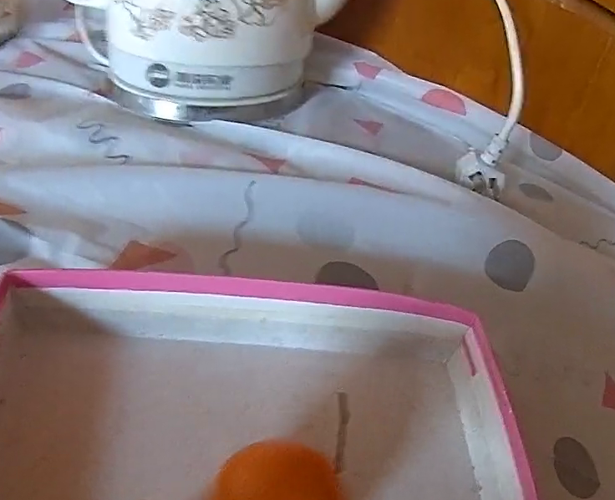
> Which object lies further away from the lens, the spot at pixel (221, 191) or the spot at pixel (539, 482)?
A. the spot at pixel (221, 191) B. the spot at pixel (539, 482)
A. the spot at pixel (221, 191)
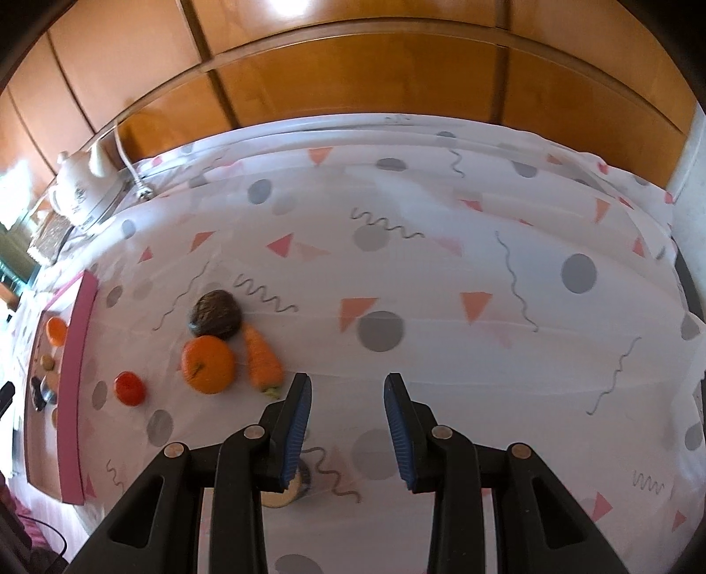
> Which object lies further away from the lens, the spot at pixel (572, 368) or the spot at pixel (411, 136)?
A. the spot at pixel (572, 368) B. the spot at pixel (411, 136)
B. the spot at pixel (411, 136)
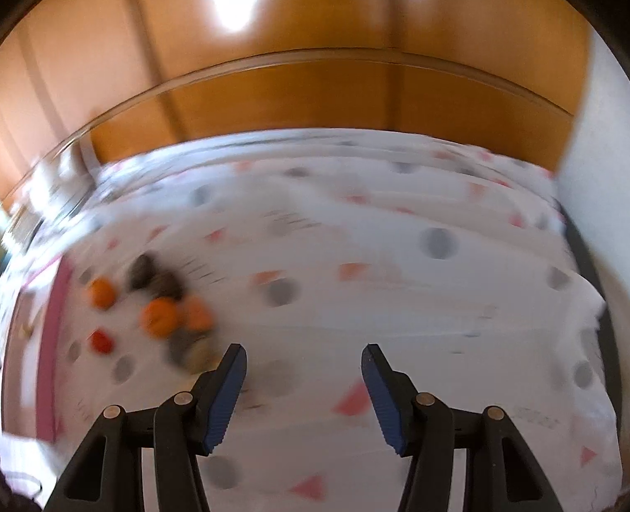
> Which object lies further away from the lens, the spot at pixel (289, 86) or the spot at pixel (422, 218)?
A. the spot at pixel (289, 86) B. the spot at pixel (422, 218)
A. the spot at pixel (289, 86)
